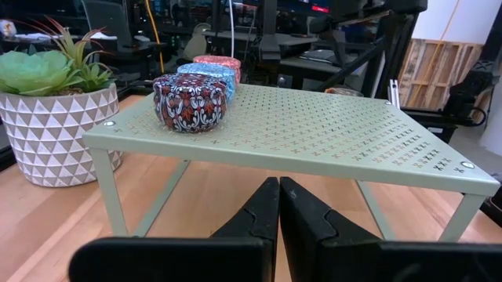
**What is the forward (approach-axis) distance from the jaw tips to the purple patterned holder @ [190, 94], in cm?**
8.7 cm.

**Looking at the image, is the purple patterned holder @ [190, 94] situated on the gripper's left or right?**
Left.

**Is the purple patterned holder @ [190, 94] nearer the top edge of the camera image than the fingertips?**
Yes.

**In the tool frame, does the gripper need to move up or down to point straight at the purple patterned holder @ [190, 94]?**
Up.

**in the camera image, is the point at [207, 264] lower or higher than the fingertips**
Lower.

